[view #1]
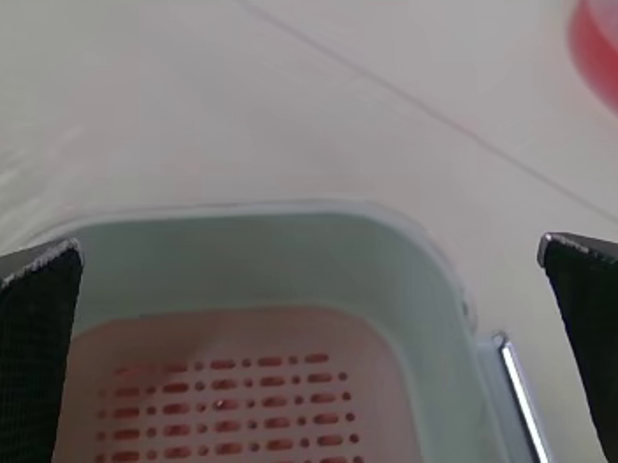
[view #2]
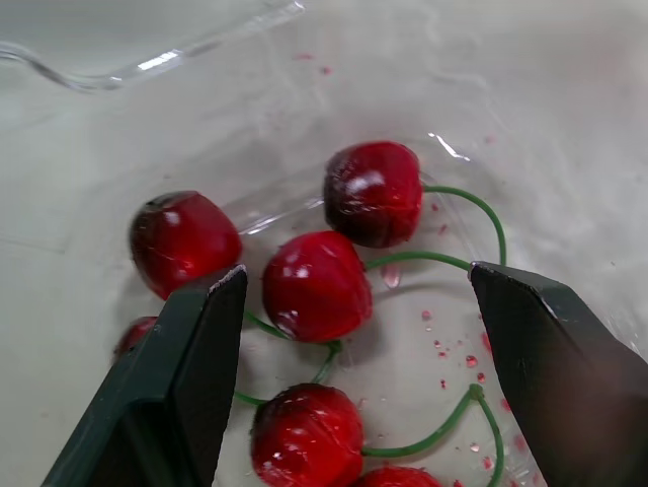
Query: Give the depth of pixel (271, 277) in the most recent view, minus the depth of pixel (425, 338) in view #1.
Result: -12 cm.
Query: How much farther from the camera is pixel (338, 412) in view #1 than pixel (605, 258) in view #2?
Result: 12 cm.
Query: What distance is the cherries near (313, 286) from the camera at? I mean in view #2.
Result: 10 cm.
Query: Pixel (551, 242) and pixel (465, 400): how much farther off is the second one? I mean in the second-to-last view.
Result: 11 cm.
